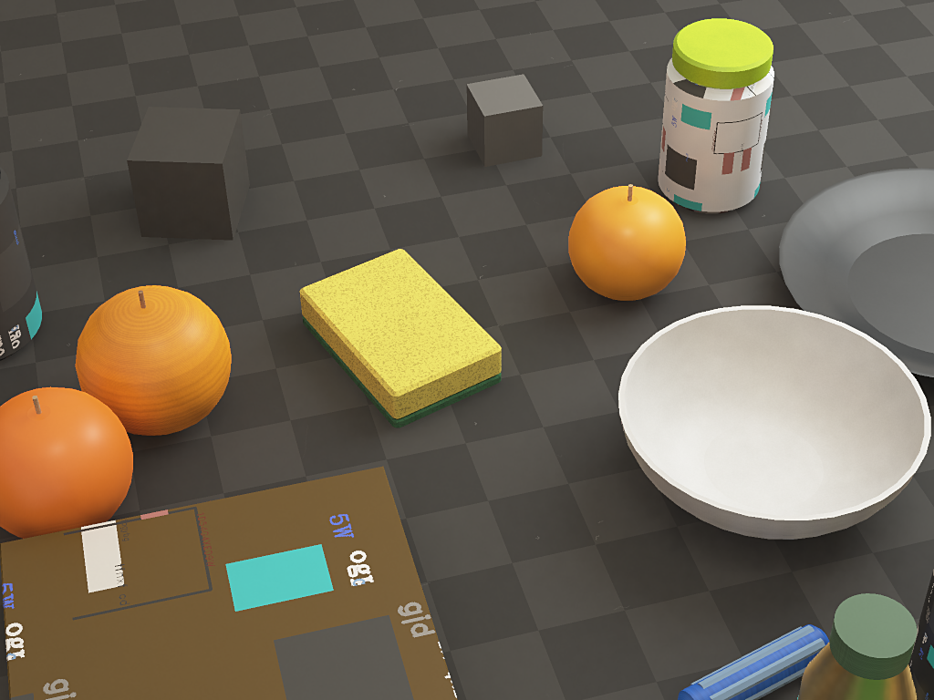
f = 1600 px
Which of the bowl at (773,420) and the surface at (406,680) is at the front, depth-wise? The surface at (406,680)
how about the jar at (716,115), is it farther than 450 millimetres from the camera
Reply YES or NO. YES
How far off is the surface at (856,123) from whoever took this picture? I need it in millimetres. 1069 millimetres
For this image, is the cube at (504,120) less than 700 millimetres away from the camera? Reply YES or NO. NO
